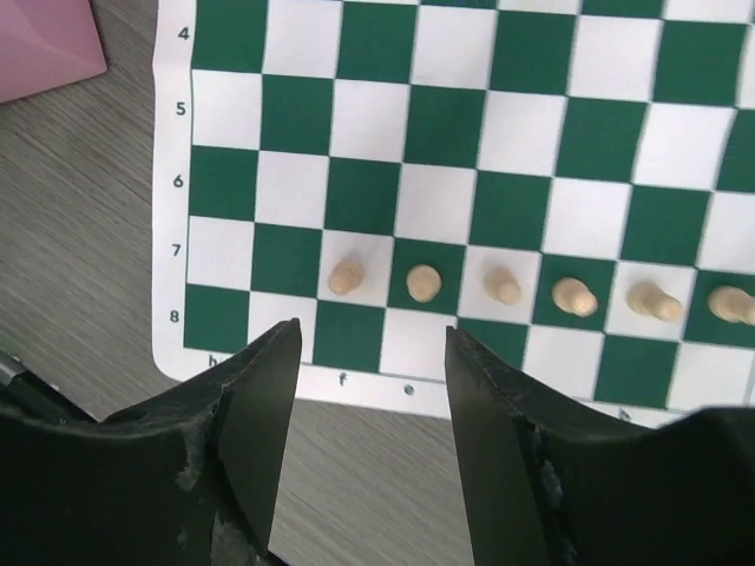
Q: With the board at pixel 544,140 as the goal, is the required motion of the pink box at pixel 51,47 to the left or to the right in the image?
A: right
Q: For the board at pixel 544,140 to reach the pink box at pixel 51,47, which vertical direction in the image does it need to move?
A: up
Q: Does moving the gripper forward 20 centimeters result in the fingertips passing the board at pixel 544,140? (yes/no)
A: yes
